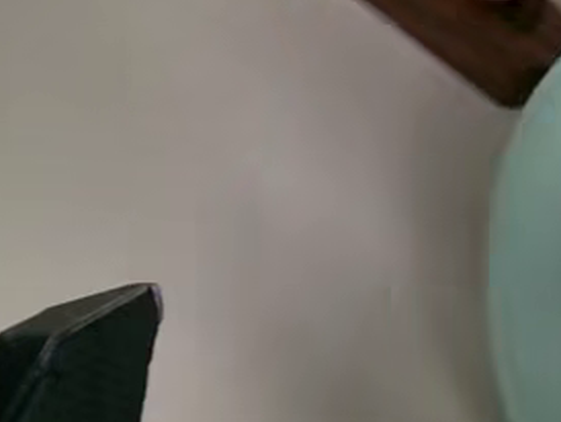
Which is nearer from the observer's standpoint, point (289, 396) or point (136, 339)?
point (136, 339)

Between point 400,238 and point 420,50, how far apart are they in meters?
0.059

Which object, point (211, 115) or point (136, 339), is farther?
point (211, 115)

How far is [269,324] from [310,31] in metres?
0.084

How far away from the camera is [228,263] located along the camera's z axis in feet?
0.640

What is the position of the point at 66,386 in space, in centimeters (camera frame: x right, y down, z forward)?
(-1.9, 1.6, 7.5)

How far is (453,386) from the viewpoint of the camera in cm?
18.2

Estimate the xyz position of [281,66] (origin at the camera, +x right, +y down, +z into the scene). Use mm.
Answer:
(1, -38, 220)

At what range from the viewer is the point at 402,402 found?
0.181m

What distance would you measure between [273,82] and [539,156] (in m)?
0.072

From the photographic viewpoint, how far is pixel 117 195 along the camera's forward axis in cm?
20.2

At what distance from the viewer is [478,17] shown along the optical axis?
0.209m

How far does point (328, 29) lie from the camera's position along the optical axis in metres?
0.226

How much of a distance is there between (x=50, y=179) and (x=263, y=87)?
5.8 centimetres

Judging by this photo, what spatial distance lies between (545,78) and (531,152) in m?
0.018

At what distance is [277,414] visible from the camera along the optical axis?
0.591 ft

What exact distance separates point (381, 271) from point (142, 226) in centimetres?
5.8

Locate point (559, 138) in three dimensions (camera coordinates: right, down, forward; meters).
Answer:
(0.069, -0.018, 0.193)

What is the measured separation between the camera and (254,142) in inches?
8.26

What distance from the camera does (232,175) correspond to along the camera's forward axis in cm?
20.6
